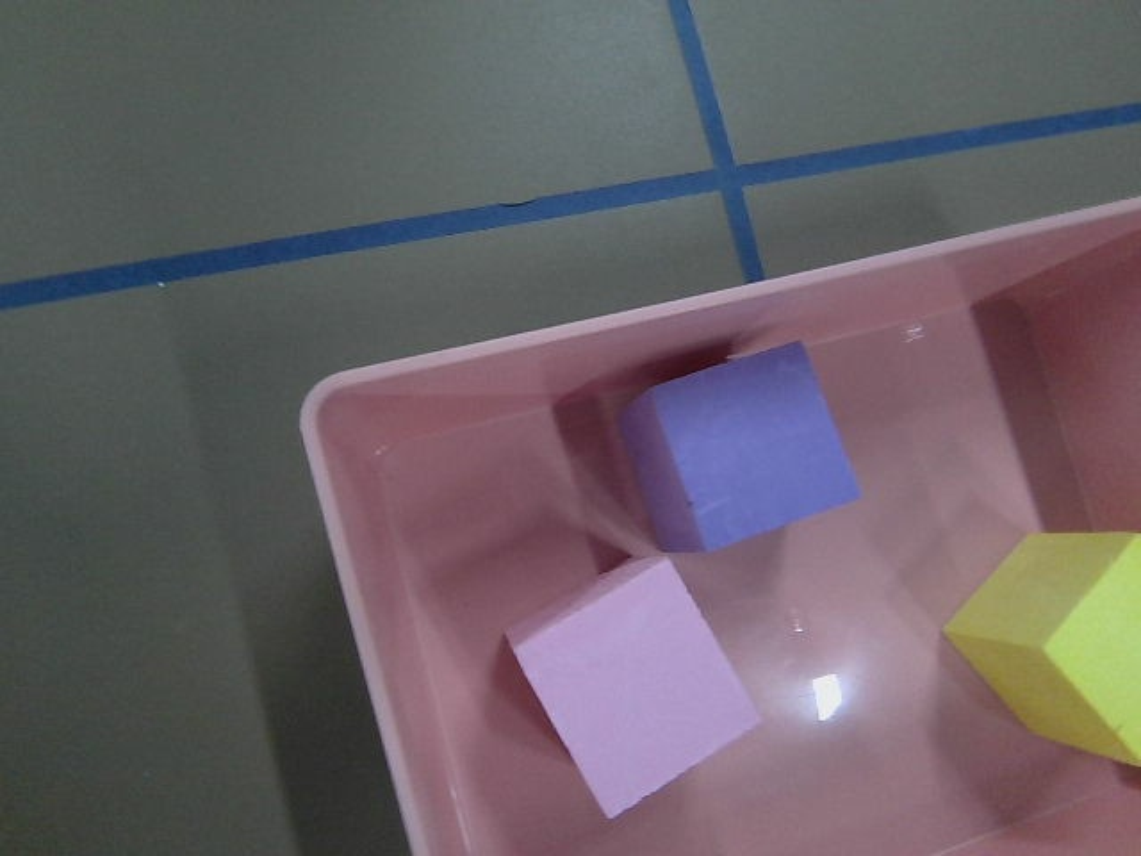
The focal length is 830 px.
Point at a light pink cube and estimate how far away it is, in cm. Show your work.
Location: (644, 696)
Opposite edges: (554, 727), (712, 636)
Size in the image = √((712 − 554)² + (727 − 636)²) = 182 px
Real size ≈ 6.1 cm
Depth = focal length × real size / size in the image = 830 × 6.1 / 182 = 27.8 cm
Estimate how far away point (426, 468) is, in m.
0.33
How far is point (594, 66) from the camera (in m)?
0.37
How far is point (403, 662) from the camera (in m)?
0.27
